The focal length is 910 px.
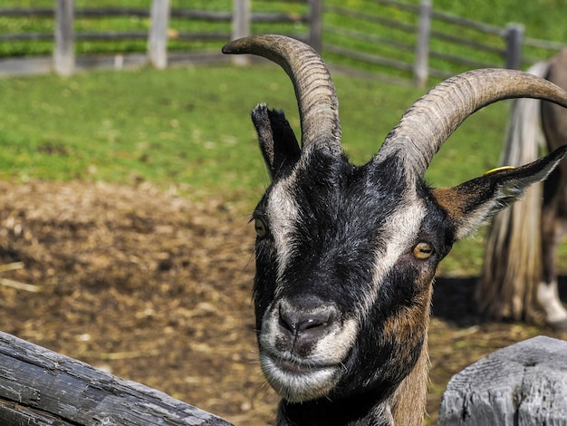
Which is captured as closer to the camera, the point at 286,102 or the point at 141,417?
the point at 141,417

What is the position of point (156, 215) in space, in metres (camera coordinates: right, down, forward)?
(-1.31, 0.02, 9.34)

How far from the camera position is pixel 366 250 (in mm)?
3074

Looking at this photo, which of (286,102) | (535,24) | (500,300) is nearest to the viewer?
(500,300)

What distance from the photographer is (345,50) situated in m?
19.6

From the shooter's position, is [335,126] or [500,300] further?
[500,300]

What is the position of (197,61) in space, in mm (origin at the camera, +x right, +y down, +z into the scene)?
(-1729, -3064, 18375)

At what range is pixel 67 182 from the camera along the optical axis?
9.88 m

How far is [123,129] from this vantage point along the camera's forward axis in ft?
41.2

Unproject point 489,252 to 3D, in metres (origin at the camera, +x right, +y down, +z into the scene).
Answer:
(1.73, 0.33, 7.65)

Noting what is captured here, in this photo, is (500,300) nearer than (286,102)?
Yes

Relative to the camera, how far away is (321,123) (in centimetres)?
343

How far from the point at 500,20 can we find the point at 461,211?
21000 millimetres

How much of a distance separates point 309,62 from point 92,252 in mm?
5208

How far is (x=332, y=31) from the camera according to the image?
20000mm

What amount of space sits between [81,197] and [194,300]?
225 centimetres

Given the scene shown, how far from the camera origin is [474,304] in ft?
26.0

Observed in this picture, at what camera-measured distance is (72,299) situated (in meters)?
7.69

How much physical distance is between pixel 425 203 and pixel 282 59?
90 cm

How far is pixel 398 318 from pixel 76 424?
3.78 feet

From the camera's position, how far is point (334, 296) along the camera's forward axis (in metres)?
2.86

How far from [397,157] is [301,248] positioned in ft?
1.66

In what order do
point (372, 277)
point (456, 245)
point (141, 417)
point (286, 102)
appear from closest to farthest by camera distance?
point (141, 417)
point (372, 277)
point (456, 245)
point (286, 102)
